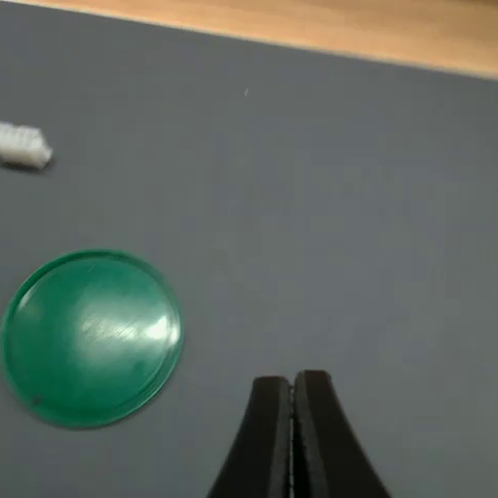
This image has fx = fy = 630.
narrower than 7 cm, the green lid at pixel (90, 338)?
nope
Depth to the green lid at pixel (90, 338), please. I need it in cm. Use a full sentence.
Measured from the camera, the green lid at pixel (90, 338) is 32.2 cm away.
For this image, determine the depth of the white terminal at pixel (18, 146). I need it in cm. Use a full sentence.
The depth of the white terminal at pixel (18, 146) is 33.3 cm.
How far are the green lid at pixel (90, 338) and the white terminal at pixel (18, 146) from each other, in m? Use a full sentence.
The Euclidean distance from the green lid at pixel (90, 338) to the white terminal at pixel (18, 146) measures 0.108 m.
